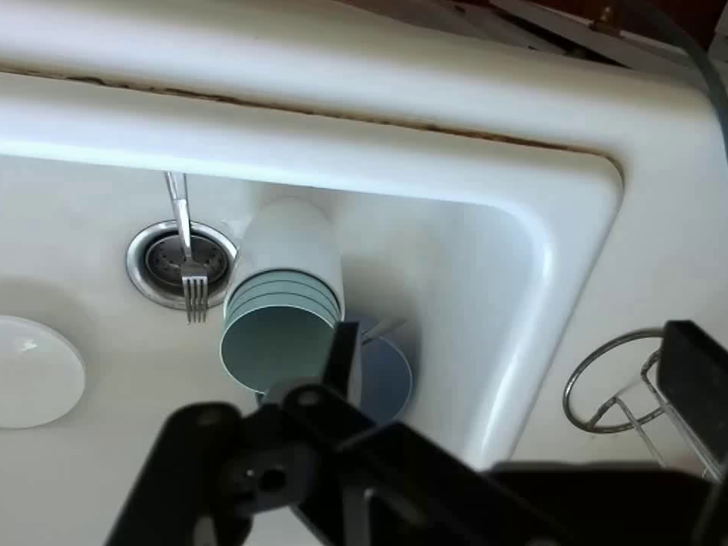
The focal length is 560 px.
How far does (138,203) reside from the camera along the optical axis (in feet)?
1.79

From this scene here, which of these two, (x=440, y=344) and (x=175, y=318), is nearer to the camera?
(x=440, y=344)

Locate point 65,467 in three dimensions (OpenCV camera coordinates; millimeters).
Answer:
(-315, 207, 618)

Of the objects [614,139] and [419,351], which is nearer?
[614,139]

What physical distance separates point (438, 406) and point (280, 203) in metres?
0.27

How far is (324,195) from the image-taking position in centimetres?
54.3

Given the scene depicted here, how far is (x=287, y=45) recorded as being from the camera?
30.7 centimetres

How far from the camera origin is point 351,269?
58.5cm

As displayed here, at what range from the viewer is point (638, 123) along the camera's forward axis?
354 mm

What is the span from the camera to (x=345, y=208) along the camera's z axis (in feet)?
1.81

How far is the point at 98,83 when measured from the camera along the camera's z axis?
1.011ft

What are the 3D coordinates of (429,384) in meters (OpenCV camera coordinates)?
(0.073, 0.124, 0.609)

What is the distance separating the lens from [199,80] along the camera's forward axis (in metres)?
0.31

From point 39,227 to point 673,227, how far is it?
1.813 ft

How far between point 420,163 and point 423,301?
27.5cm

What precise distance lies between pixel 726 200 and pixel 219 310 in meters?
0.49

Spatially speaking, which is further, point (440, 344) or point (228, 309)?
point (440, 344)
